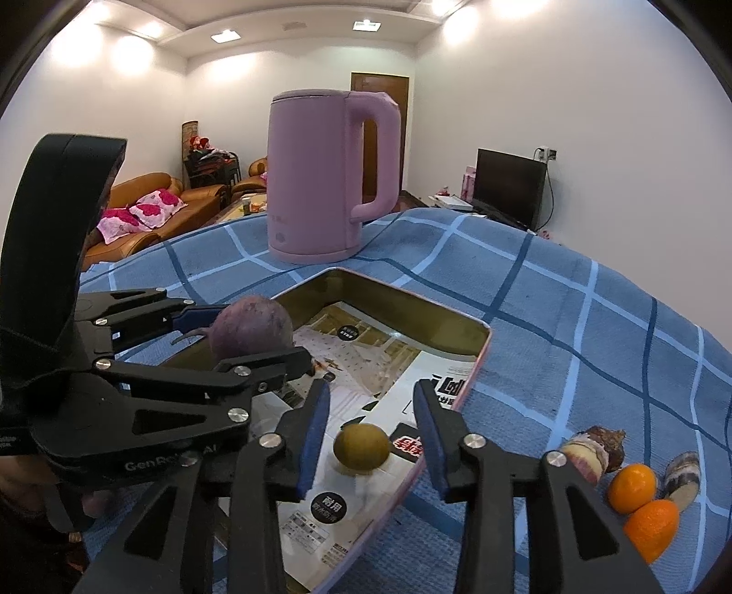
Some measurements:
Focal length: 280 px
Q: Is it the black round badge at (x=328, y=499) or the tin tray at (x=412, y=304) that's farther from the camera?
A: The tin tray
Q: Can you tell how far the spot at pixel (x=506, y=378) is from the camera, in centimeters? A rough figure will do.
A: ~21 cm
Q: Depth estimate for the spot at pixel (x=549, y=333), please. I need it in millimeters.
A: ~250 mm
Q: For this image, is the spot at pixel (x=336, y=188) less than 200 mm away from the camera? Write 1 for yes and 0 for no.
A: 0
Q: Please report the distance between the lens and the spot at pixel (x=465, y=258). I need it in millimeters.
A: ~335 mm
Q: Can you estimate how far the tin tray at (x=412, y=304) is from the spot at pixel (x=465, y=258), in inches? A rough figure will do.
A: ~6 in
